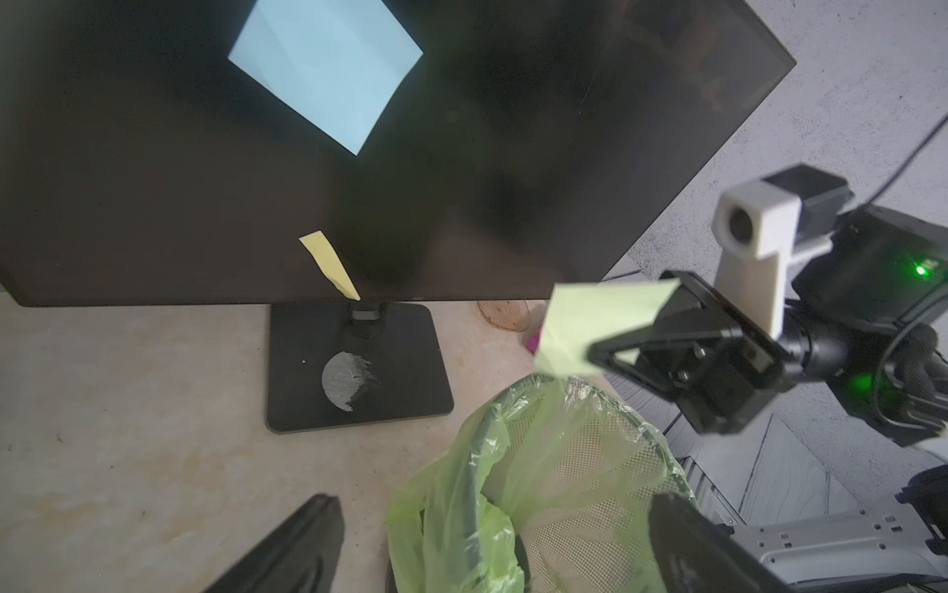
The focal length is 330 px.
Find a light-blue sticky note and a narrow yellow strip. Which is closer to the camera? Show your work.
Light-blue sticky note: at (327, 72), depth ≈ 20.1 cm
Narrow yellow strip: at (329, 263), depth ≈ 31.4 cm
Comparison: 20.1 < 31.4
Closer to the camera: light-blue sticky note
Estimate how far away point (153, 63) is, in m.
0.17
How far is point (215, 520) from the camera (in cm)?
32.9
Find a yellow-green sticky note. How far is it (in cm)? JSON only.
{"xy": [596, 324], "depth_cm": 20.8}
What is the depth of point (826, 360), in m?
0.22
